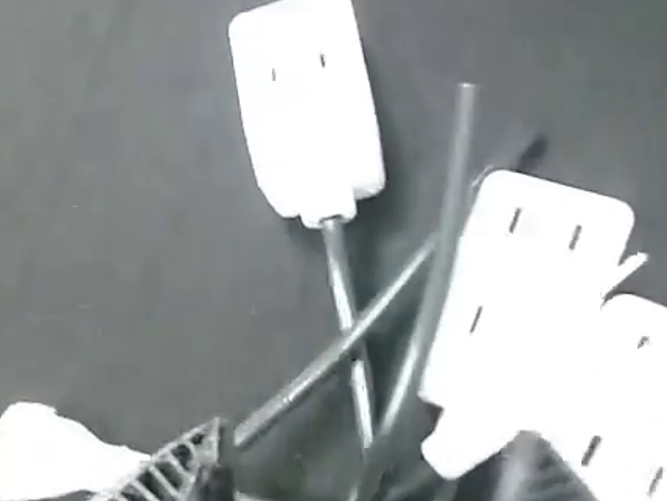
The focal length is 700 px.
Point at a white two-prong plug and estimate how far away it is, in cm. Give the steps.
Position in the image: (41, 453)
Opposite edges: (55, 409), (66, 496)
Span in pixels = sqrt((66 - 55)^2 + (496 - 409)^2) = 88 px
Actual span: about 2.3 cm
Distance from the camera = focal length * actual span / span in pixels = 700 * 2.3 / 88 = 18.3 cm
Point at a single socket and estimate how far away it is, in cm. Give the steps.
Position in the image: (305, 98)
Opposite edges: (243, 124), (372, 95)
Span in pixels = sqrt((372 - 243)^2 + (124 - 95)^2) = 132 px
Actual span: about 3.1 cm
Distance from the camera = focal length * actual span / span in pixels = 700 * 3.1 / 132 = 16.4 cm
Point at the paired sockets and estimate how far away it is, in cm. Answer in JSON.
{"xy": [569, 329], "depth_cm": 13.8}
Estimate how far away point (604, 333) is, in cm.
13.6
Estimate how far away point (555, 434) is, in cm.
13.4
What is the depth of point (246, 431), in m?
0.16
